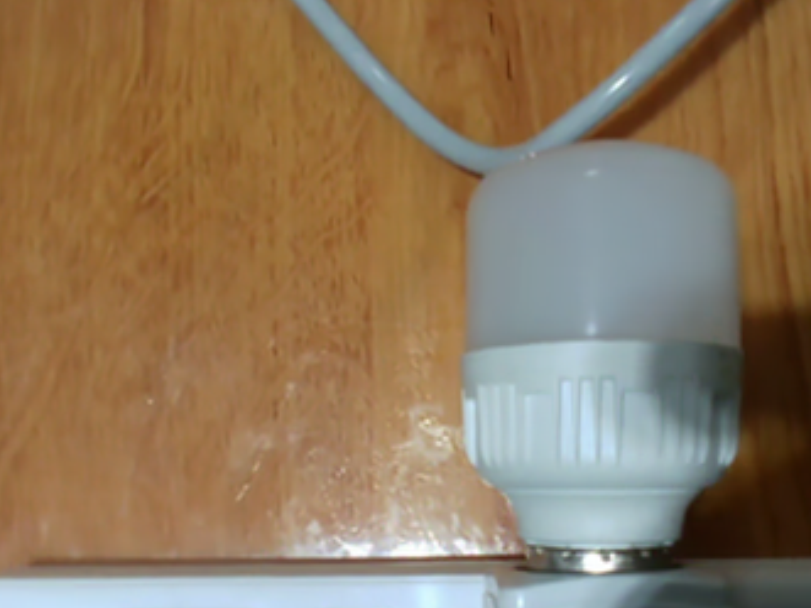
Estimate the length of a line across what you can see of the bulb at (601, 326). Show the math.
Real span ≈ 6.5 cm
Edge pixels: (601, 143), (601, 547)
Apparent span = 547 - 143 = 404 px
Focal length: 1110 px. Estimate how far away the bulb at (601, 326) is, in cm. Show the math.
Depth = focal length · real span / apparent span = 1110 · 6.5 / 404 = 17.9 cm
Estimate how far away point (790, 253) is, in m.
0.27
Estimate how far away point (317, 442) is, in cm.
27.8
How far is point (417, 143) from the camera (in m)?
0.28
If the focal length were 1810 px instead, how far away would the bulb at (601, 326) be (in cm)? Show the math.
Depth = focal length · real span / apparent span = 1810 · 6.5 / 404 = 29.1 cm
